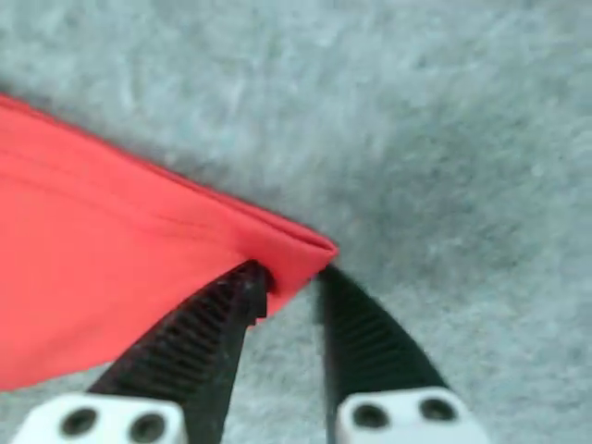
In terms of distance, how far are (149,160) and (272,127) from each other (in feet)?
0.102

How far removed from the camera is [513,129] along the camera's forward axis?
0.092 meters

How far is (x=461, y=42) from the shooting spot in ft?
0.272

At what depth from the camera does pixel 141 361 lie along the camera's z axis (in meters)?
0.089

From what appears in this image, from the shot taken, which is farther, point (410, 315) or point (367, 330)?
point (410, 315)

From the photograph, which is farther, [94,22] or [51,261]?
[51,261]

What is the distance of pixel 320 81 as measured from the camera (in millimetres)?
88

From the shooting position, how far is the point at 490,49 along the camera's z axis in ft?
0.274

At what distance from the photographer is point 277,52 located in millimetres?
85

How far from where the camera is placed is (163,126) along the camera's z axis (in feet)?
0.310

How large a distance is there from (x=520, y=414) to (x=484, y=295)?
64mm

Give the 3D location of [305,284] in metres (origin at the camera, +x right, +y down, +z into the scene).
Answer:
(0.005, 0.019, 0.117)

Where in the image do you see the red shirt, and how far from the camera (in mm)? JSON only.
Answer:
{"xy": [112, 260], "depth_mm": 120}

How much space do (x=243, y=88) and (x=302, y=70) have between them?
0.51 inches

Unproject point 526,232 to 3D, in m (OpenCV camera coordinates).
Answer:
(0.059, 0.004, 0.106)

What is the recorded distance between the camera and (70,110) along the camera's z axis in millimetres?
94

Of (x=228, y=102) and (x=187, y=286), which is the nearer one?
(x=228, y=102)

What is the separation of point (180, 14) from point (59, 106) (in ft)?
0.116
